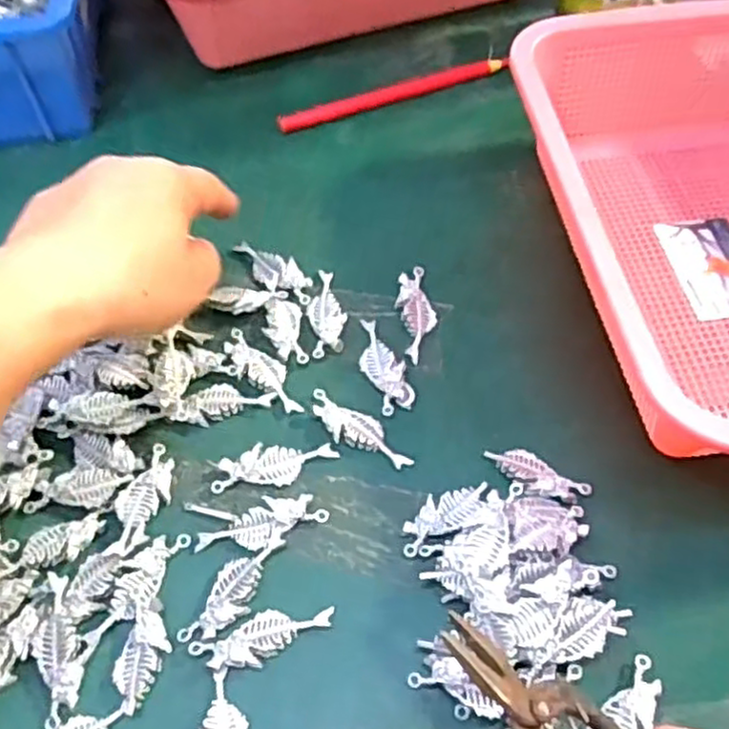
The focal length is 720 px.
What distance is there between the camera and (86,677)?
11.32 inches

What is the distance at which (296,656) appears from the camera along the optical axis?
0.293 meters

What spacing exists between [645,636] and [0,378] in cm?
26.5

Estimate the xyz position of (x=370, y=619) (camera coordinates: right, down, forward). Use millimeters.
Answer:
(3, 106, 301)

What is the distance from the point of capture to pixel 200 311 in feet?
1.270

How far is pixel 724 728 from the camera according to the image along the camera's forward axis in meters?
0.280

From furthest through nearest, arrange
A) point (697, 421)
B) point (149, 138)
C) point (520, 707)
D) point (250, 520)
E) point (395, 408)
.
1. point (149, 138)
2. point (395, 408)
3. point (250, 520)
4. point (697, 421)
5. point (520, 707)

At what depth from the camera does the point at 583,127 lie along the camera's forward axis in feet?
1.446

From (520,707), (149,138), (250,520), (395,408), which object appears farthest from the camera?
(149,138)

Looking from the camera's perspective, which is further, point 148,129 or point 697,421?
point 148,129

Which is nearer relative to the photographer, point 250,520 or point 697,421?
point 697,421

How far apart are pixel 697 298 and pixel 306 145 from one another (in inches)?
9.69

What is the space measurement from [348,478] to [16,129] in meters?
0.314

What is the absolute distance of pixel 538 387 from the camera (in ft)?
1.178

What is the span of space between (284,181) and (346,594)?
24.7 cm

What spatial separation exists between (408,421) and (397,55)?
0.946 feet

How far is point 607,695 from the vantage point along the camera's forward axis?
0.931 ft

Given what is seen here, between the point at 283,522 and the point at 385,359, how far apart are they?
0.097 m

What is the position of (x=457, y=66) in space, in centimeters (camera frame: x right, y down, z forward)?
(6.3, -20.3, 49.2)

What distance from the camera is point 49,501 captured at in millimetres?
328

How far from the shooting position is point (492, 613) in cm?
27.7

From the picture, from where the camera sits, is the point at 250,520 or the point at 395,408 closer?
the point at 250,520

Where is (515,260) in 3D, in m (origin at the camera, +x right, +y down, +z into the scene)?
(0.084, -0.058, 0.402)
